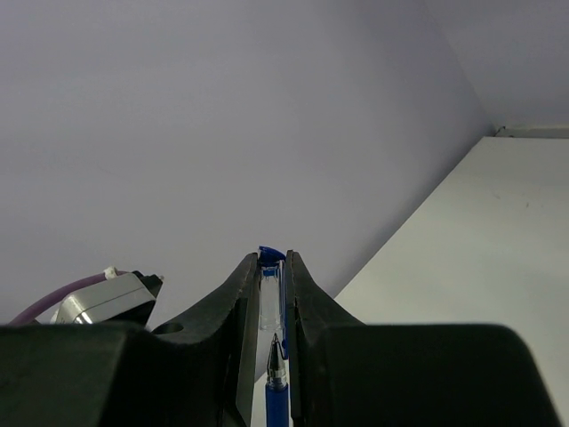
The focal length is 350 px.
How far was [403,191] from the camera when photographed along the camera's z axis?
26.49 inches

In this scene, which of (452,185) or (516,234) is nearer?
(516,234)

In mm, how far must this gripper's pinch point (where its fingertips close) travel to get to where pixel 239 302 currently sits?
57

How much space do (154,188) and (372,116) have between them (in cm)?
38.8

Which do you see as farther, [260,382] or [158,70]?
[260,382]

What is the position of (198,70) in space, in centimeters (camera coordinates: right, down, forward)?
(-12.9, -21.4, 51.5)

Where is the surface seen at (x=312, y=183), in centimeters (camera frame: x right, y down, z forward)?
(4.5, -5.6, 61.0)

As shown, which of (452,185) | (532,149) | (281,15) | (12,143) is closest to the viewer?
(12,143)

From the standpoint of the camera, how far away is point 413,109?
64.3 cm

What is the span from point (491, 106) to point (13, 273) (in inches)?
33.38

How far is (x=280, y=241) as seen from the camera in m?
0.61

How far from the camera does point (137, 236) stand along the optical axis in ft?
1.76

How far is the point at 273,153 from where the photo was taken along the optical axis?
1.892ft

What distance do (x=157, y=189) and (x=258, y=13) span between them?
30.5cm

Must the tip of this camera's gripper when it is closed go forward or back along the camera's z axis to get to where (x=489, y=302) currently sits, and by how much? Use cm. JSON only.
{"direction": "forward", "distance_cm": 29.1}

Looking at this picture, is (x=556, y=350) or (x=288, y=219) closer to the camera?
(x=556, y=350)

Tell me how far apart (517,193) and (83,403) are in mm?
626

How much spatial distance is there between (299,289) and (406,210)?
627 mm

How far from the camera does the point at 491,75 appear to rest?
615mm

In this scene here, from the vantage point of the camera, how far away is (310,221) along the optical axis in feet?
2.05

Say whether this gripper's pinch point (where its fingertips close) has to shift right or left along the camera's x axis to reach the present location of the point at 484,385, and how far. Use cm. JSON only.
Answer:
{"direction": "right", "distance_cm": 2.2}

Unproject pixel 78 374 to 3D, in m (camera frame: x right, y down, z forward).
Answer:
(-0.019, 0.014, 0.031)

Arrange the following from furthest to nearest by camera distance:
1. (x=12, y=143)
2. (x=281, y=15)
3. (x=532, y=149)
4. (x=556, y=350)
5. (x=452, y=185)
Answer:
(x=452, y=185), (x=532, y=149), (x=281, y=15), (x=12, y=143), (x=556, y=350)

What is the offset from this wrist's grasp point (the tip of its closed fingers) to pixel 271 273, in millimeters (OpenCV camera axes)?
(-1, 5, 1)

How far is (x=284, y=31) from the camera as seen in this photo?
0.54 metres

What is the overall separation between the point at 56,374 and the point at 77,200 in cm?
54.3

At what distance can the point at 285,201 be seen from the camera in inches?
23.66
